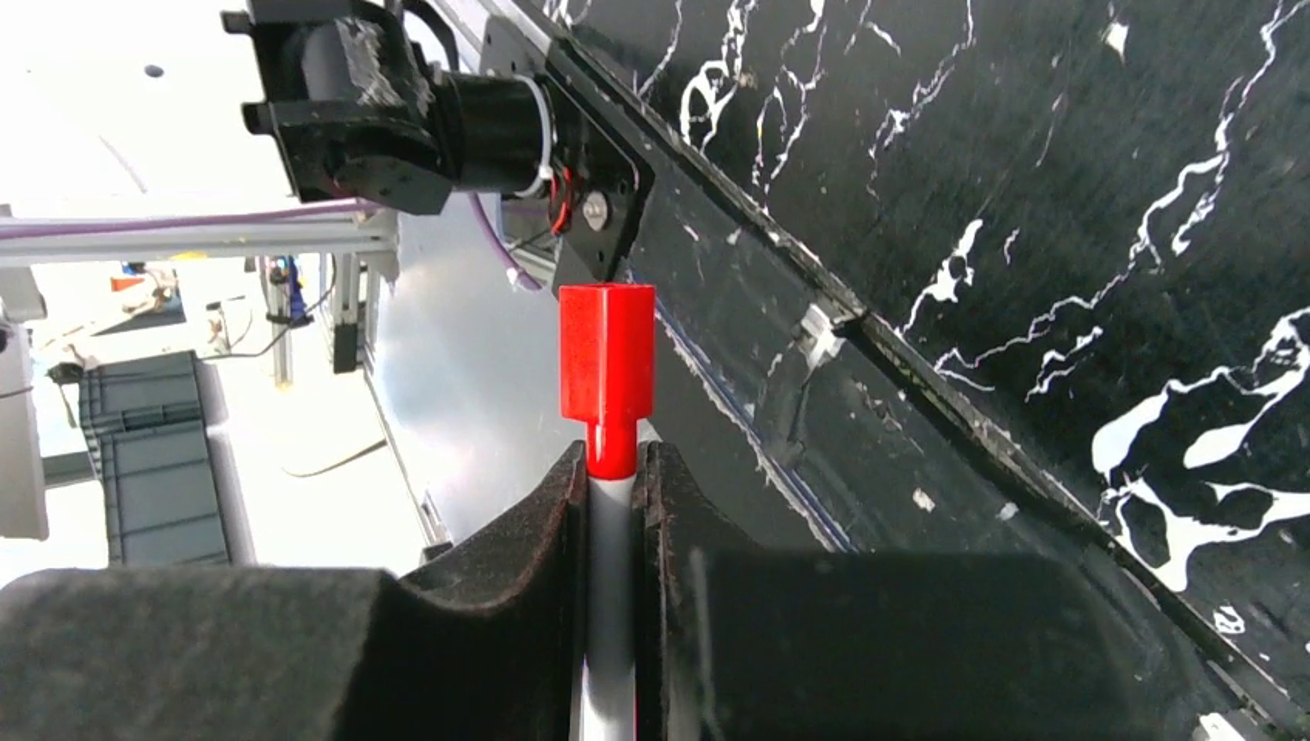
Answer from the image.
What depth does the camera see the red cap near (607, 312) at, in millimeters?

103 millimeters

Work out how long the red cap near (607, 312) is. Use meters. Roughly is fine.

0.03 meters

